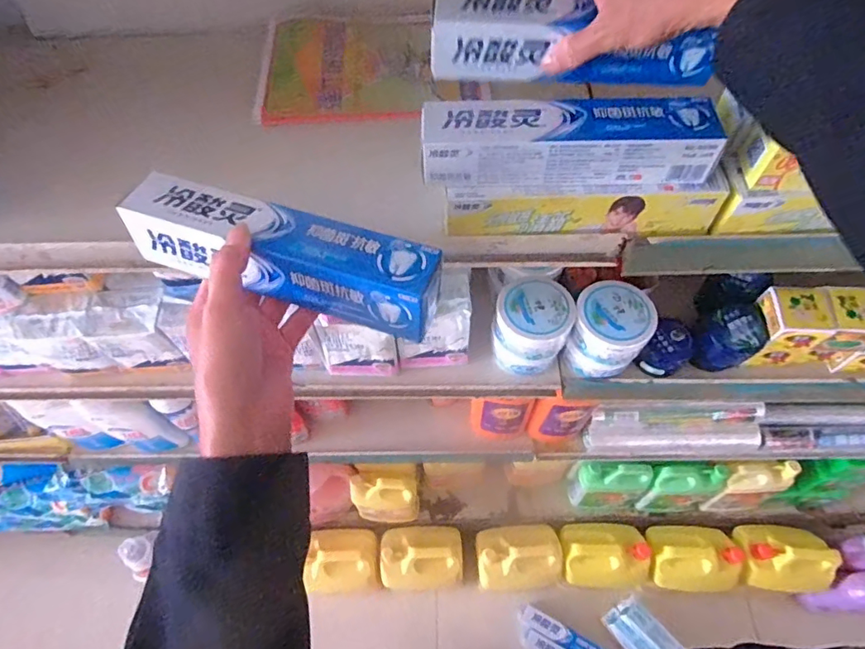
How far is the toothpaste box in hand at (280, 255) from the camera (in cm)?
36.1
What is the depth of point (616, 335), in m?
0.619
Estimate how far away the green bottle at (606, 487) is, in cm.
117.6
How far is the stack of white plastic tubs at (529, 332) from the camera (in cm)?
66.9
